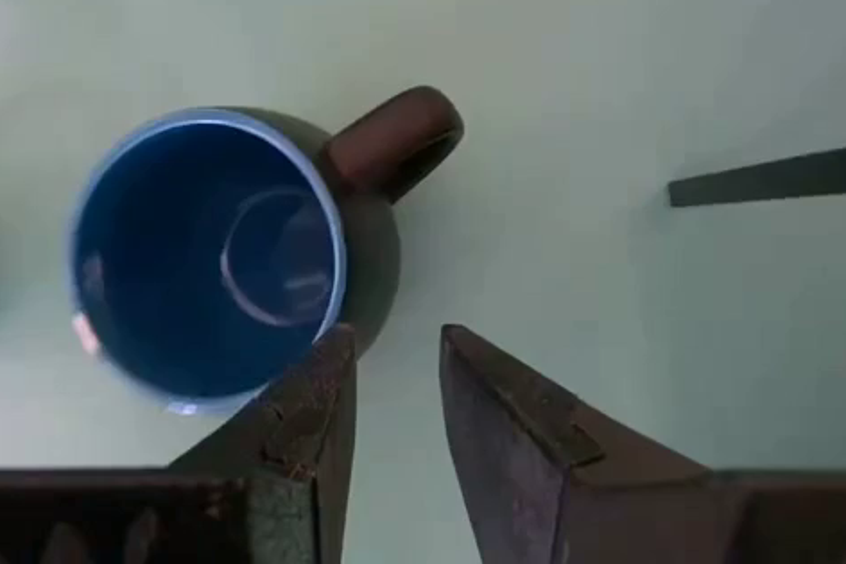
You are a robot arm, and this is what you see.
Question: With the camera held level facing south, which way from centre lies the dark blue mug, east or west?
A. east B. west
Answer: A

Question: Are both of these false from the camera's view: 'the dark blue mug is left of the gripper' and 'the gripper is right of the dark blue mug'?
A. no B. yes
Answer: A

